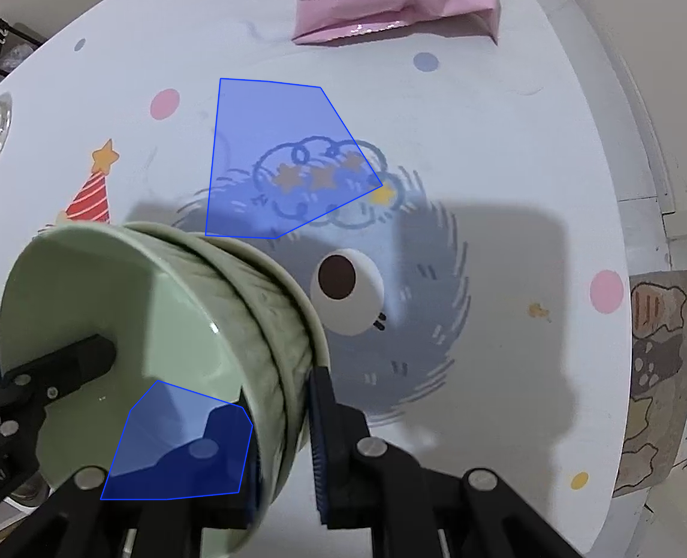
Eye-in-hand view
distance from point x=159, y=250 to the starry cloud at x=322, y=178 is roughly 5 inches
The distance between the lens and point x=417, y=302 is 7 inches.
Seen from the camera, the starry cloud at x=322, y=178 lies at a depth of 8 inches.
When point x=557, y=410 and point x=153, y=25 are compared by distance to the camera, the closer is point x=557, y=410.
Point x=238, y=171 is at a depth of 8 inches.
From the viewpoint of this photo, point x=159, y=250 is 3 inches away.
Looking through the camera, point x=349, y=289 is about 8 inches away.
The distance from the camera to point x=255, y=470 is 3 inches.
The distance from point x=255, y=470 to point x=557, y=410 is 7 inches.
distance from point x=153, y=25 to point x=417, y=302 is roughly 11 inches
